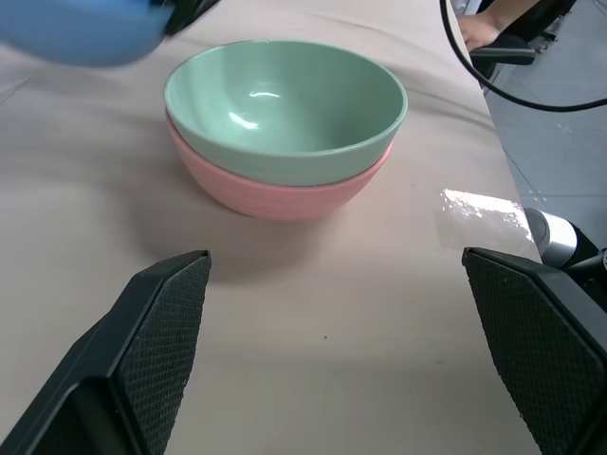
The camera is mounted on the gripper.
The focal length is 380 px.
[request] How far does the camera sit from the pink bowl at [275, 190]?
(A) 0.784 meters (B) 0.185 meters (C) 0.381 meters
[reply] (B) 0.185 meters
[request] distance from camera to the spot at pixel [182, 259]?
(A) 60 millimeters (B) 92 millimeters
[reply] (B) 92 millimeters
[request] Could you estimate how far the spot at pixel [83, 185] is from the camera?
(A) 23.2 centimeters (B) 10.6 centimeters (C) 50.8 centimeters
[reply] (A) 23.2 centimeters
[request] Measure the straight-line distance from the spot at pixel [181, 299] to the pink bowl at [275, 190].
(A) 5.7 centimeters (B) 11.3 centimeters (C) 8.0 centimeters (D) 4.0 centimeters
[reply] (B) 11.3 centimeters
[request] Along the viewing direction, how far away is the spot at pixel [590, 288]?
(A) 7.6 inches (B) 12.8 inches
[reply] (B) 12.8 inches
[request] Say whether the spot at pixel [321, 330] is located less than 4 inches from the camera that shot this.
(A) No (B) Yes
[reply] (A) No
